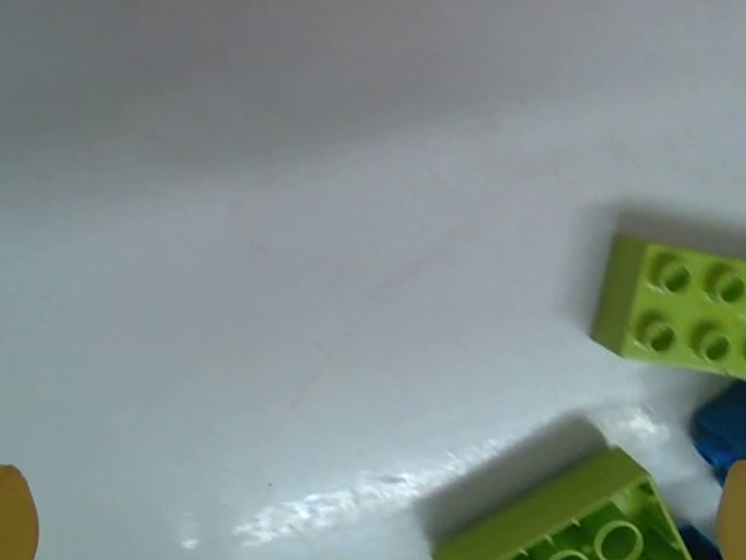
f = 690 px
In this image, which way should the gripper move vertically to get closer to the long green lego near (569, 555)? Pick up or down.
1. up
2. down
-> 2. down
Which side of the frame should the long green lego near (569, 555) be slid toward to align with the gripper?
1. right
2. left
-> 2. left
With a forward move of 10 cm, do the fingertips end up short of where they'd be level with the long green lego near (569, 555)?
1. Yes
2. No
-> 2. No
